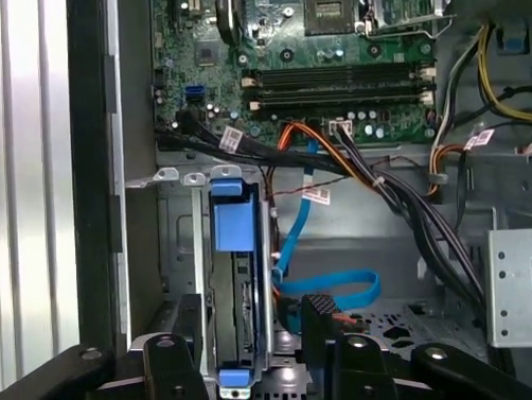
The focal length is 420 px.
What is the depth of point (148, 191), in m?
0.367
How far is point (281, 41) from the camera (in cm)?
37.3
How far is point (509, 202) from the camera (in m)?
0.258
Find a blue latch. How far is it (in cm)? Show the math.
Position in the image: (234, 204)
Endpoints: (233, 179), (233, 251)
Apparent size = 251 - 179 = 72 px
True size ≈ 4.1 cm
Distance = focal length * true size / apparent size = 420 * 4.1 / 72 = 23.9 cm
